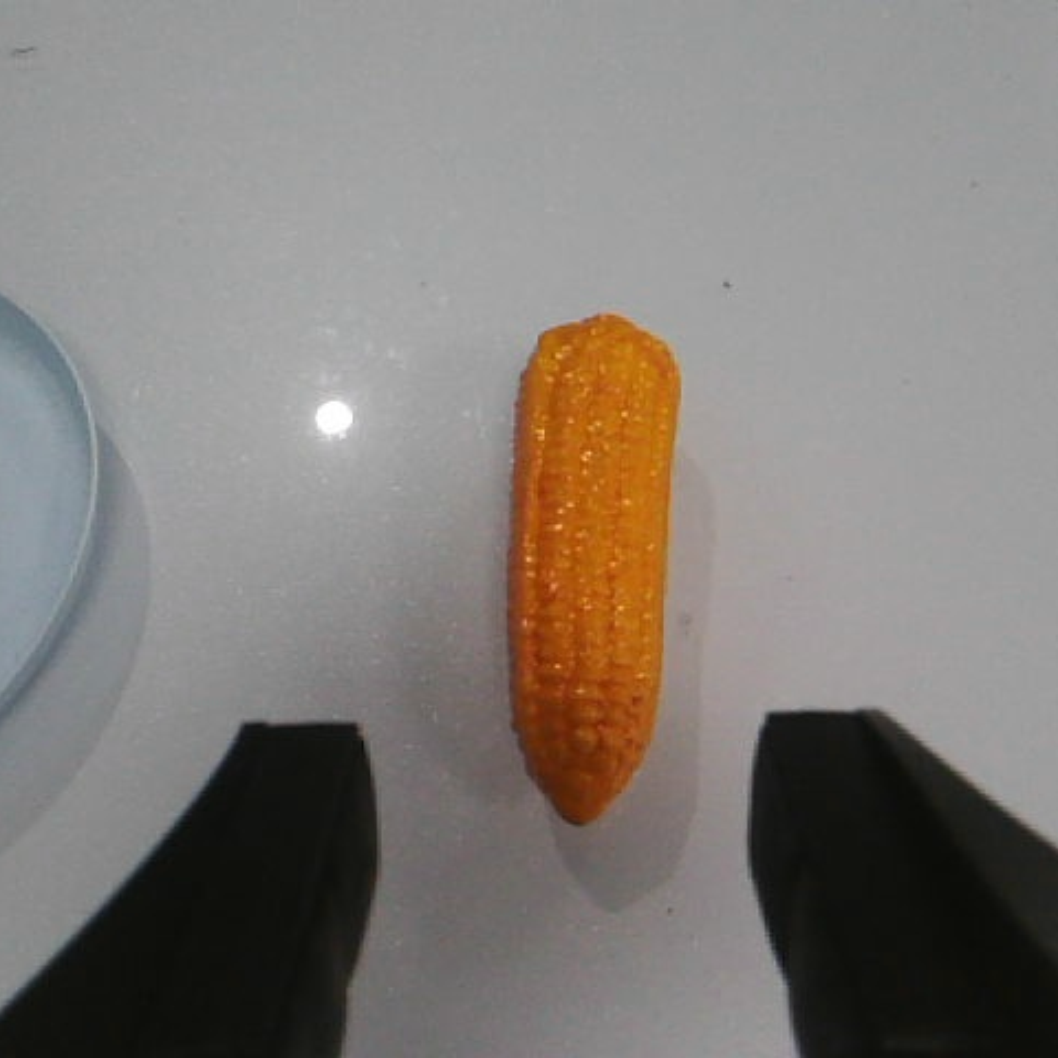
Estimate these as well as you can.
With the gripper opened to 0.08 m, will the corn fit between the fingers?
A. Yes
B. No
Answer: A
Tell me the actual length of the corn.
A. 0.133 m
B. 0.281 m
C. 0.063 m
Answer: A
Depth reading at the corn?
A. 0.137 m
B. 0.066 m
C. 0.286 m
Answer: C
